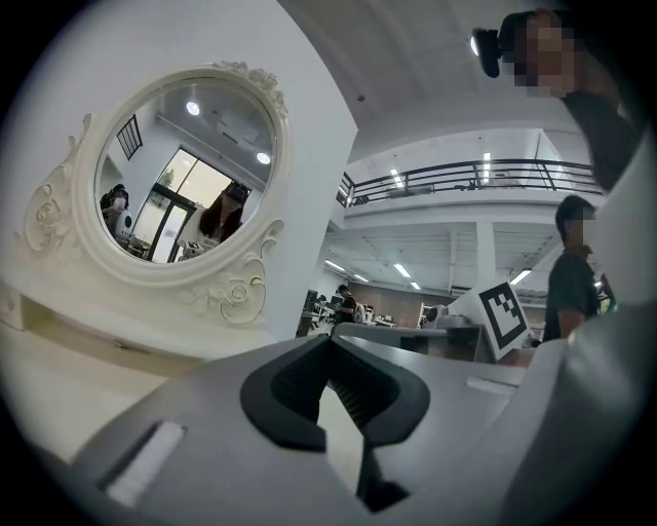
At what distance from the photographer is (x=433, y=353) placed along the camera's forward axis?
104mm

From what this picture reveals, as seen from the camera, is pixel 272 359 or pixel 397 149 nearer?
pixel 272 359

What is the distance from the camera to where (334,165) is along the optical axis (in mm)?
658

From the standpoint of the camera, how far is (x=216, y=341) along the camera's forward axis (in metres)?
0.256

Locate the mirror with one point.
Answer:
[185,170]

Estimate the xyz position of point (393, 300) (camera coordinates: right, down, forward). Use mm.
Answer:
(2406, 1450, 5356)

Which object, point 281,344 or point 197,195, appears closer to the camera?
point 281,344

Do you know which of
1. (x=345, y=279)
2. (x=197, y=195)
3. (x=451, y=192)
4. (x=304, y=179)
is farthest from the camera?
(x=345, y=279)

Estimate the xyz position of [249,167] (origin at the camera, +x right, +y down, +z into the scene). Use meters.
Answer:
(-0.229, -0.273, 0.384)

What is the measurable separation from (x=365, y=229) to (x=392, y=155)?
290.6cm

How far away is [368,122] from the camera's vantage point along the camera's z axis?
3414mm

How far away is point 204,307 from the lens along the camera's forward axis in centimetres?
29.9

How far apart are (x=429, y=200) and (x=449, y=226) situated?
51.6 cm

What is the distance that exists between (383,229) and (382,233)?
198mm

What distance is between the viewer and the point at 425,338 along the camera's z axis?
10.6 centimetres

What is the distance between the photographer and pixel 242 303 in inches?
14.18

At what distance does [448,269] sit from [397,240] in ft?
6.384

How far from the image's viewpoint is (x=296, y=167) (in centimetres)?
48.4
